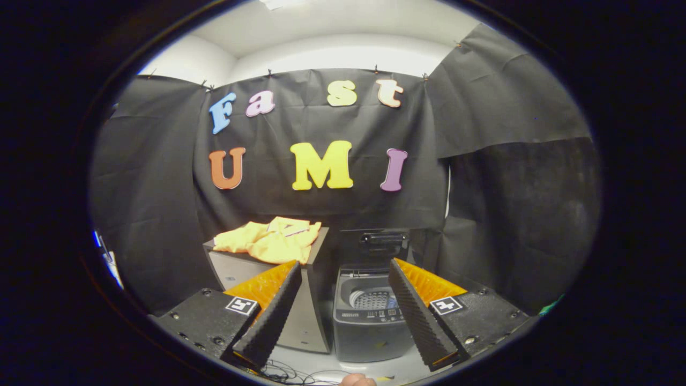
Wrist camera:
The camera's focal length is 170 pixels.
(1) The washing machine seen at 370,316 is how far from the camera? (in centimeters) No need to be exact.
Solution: Approximately 42 centimeters.
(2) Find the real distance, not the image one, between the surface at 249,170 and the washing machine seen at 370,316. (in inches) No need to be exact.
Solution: Approximately 43 inches.
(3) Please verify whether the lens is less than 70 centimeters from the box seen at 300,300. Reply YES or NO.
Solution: YES.
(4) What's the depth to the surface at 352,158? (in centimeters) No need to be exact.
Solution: Approximately 98 centimeters.
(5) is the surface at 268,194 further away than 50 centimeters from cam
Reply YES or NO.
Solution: YES.
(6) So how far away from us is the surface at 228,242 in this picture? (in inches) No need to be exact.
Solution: Approximately 17 inches.
